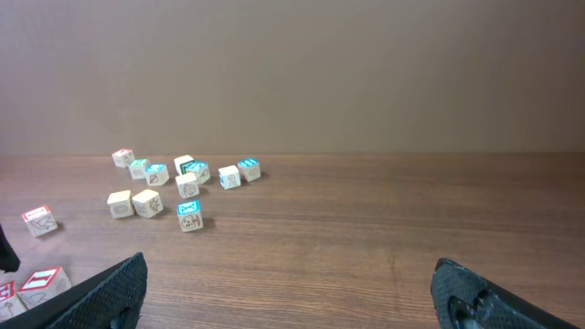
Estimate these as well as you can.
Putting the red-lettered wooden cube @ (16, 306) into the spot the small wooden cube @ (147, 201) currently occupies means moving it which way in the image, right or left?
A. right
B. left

A

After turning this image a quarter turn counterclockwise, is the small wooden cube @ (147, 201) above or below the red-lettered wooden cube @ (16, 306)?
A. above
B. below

A

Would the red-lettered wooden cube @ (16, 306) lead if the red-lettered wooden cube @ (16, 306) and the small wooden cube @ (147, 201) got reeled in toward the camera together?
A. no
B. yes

B

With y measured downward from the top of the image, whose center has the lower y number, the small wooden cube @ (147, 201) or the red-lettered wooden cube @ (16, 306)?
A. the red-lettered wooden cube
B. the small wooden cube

B

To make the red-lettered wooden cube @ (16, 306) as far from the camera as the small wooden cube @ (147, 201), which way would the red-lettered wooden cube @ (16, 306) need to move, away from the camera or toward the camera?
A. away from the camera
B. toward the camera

A

